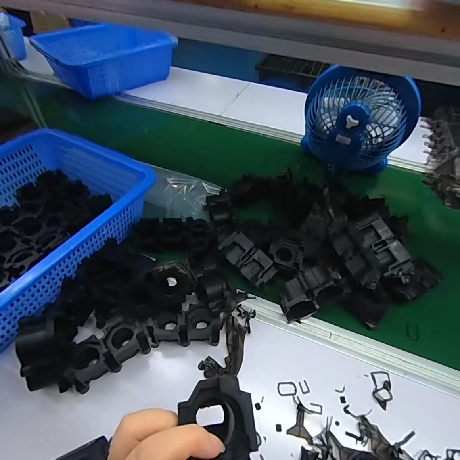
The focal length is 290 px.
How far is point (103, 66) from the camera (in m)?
0.92
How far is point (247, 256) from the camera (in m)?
0.47
